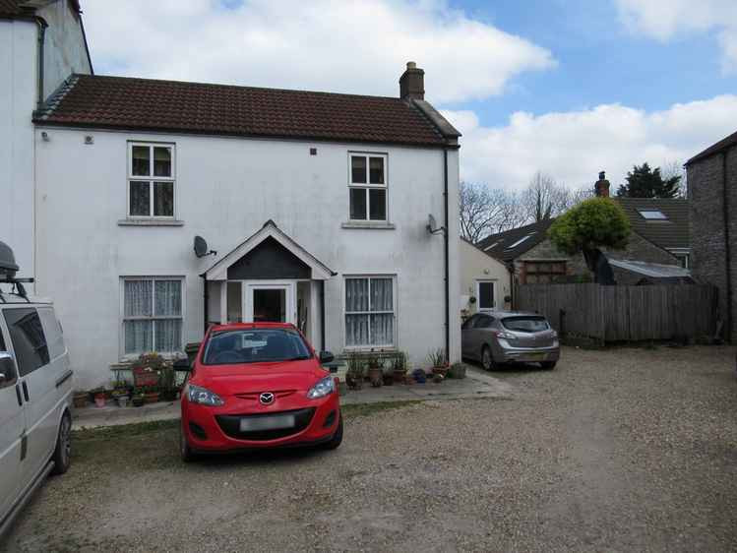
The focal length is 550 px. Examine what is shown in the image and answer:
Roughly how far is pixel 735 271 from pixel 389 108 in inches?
506

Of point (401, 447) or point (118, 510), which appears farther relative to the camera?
point (401, 447)

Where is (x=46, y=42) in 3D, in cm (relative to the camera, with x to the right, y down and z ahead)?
(-655, -476, 1124)

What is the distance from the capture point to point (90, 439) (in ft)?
25.3

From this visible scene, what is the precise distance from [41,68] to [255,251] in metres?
5.49

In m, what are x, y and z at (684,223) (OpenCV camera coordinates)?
(16.67, -2.78, 29.13)

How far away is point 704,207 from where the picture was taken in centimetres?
1944

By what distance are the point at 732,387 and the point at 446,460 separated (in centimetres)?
781

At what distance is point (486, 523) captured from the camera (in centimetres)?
457

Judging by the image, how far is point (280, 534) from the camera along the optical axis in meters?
4.41

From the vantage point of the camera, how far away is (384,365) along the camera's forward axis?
1229 centimetres

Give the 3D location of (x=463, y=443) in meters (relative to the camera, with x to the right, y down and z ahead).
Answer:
(1.22, 2.13, 7.04)

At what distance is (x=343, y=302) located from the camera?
1224cm

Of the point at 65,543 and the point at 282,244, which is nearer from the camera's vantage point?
the point at 65,543

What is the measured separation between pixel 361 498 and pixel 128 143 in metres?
9.11

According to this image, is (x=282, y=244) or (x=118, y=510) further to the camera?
(x=282, y=244)

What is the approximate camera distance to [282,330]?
779cm

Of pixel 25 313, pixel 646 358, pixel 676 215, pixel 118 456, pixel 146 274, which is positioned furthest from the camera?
pixel 676 215

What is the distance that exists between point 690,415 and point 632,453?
8.91 feet

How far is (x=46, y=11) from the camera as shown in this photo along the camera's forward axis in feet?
37.1

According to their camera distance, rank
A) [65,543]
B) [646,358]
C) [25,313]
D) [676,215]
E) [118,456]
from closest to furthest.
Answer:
[65,543] < [25,313] < [118,456] < [646,358] < [676,215]

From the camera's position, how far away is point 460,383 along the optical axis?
1183 cm

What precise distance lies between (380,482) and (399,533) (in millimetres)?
1183
